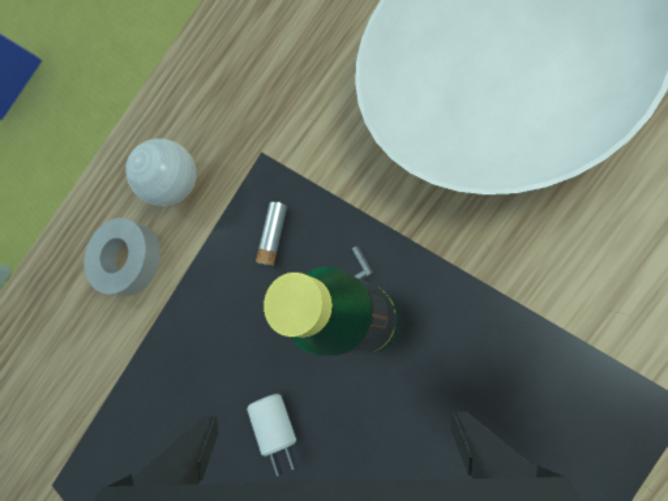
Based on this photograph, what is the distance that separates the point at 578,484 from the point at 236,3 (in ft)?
1.566

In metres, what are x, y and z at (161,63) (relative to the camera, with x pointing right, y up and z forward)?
(-0.173, 0.187, 0.464)

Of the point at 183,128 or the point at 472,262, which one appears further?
the point at 183,128

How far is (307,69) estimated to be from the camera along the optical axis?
0.402 metres

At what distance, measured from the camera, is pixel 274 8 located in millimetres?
428

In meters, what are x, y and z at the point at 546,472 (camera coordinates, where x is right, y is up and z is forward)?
(0.041, -0.043, 0.089)

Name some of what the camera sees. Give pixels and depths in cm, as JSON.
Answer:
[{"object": "bowl", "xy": [509, 86], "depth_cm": 33.5}, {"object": "plug", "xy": [273, 429], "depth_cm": 32.5}, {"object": "battery", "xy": [272, 234], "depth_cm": 36.7}, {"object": "ball", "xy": [161, 172], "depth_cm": 37.2}, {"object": "bottle", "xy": [332, 312], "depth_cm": 22.8}]

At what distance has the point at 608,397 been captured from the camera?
0.281 m

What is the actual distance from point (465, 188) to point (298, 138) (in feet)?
0.545

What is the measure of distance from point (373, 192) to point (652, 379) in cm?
21.6

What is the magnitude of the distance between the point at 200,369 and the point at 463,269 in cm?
22.5

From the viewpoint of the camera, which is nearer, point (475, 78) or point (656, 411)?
point (656, 411)

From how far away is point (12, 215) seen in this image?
6.163 ft

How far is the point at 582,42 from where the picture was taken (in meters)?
0.317

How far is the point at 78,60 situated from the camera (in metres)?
1.925

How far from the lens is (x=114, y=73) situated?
1838 millimetres

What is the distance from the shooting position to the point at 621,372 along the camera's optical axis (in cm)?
28.1

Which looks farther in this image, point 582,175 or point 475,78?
point 475,78
